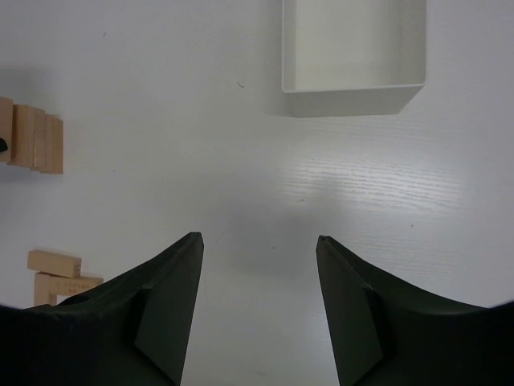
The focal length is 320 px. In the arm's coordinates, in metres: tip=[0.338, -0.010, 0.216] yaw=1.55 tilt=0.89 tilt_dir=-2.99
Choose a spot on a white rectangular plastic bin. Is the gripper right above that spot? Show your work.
White rectangular plastic bin: at (354, 54)
Spot straight below the gripper: (299, 218)
Offset right in the image ~ 0.066 m
Offset up in the image ~ 0.185 m
Image right, in the arm's axes = (cos(yaw), sin(yaw)) = (cos(1.55), sin(1.55)) = (0.021, 1.000)
Image up, in the arm's axes = (-sin(yaw), cos(yaw)) = (-1.000, 0.021)
Move = offset right * image right + offset up * image up = 0.066 * (0.021, 1.000) + 0.185 * (-1.000, 0.021) = (-0.184, 0.070) m
New position = tip + move = (0.338, -0.010) + (-0.184, 0.070) = (0.154, 0.060) m
Length of the move = sqrt((-0.184)**2 + 0.070**2) = 0.197 m
Lined up (within 0.02 m)? 0.197 >= 0.02, so no
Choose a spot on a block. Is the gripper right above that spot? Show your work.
Block: at (58, 264)
Spot straight below the gripper: (299, 218)
Offset right in the image ~ -0.328 m
Offset up in the image ~ -0.064 m
Image right, in the arm's axes = (cos(yaw), sin(yaw)) = (cos(1.55), sin(1.55)) = (0.021, 1.000)
Image up, in the arm's axes = (-sin(yaw), cos(yaw)) = (-1.000, 0.021)
Move = offset right * image right + offset up * image up = -0.328 * (0.021, 1.000) + (-0.064) * (-1.000, 0.021) = (0.057, -0.329) m
New position = tip + move = (0.338, -0.010) + (0.057, -0.329) = (0.395, -0.339) m
Length of the move = sqrt(0.057**2 + (-0.329)**2) = 0.334 m
Lined up (within 0.02 m)? 0.334 >= 0.02, so no
